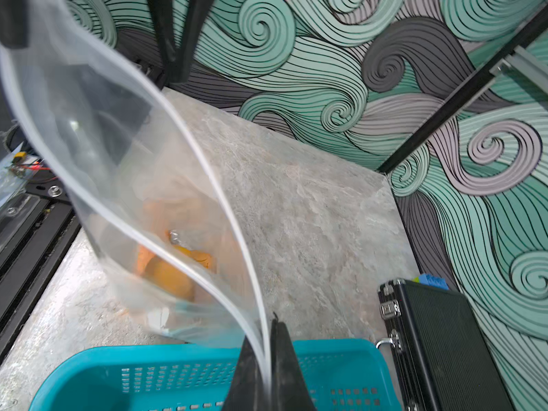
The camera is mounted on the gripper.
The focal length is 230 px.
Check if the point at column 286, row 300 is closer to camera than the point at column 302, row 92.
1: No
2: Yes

2: Yes

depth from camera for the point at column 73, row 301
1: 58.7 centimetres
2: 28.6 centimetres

2: 28.6 centimetres

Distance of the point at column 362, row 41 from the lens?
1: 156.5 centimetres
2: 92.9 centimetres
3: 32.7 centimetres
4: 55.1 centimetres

4: 55.1 centimetres

